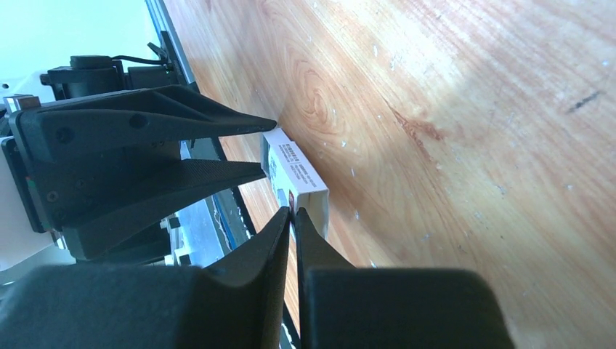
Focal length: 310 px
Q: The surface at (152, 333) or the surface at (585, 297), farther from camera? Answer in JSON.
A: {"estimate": "surface at (585, 297)"}
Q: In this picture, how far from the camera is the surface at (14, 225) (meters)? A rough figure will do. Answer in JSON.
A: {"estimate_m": 0.15}
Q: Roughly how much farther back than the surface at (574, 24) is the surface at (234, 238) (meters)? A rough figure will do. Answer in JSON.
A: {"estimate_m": 0.30}
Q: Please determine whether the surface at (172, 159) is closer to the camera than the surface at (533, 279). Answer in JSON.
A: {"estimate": false}
